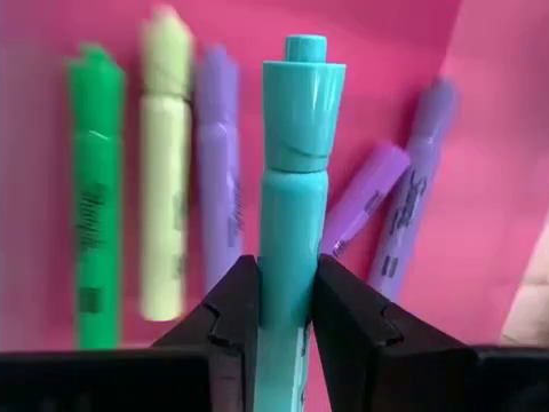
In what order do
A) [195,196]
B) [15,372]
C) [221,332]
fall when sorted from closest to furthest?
[15,372] < [221,332] < [195,196]

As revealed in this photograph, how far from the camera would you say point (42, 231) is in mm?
147

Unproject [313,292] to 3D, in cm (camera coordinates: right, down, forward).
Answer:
(1.0, 2.1, 9.2)

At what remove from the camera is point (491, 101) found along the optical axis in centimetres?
21.9

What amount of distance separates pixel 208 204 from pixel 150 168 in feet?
0.092

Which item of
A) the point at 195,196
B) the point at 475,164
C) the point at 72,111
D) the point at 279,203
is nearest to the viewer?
the point at 279,203

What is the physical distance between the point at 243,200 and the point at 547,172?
0.697 feet

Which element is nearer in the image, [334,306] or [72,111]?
[334,306]

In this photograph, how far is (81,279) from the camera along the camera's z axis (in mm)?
139

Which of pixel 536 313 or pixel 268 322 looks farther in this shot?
pixel 536 313

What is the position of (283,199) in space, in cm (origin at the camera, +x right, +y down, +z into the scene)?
(0.2, -0.1, 8.5)

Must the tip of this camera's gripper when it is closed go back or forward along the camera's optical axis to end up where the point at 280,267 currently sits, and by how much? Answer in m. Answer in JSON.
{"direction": "back", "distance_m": 0.020}

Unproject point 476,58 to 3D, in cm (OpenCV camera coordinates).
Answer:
(10.8, -7.9, 20.5)

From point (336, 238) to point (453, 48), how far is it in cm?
11.5

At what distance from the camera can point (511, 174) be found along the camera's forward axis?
0.245 metres

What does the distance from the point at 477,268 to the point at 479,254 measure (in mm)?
10

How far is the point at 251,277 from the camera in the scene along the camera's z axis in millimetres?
88

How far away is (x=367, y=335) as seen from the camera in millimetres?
63

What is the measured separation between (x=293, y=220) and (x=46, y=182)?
0.367 ft

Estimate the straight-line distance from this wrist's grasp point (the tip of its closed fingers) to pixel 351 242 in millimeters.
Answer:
107

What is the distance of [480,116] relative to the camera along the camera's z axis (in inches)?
8.65

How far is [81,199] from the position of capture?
0.435ft

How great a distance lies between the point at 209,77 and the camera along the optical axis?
0.142m

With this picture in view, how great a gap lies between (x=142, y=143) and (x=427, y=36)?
148mm

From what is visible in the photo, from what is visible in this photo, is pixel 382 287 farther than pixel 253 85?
Yes

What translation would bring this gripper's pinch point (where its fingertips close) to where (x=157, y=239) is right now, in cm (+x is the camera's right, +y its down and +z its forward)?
(-5.3, -0.5, 4.6)

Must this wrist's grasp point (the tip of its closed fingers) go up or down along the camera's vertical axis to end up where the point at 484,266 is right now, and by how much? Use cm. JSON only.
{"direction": "down", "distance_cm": 2.2}
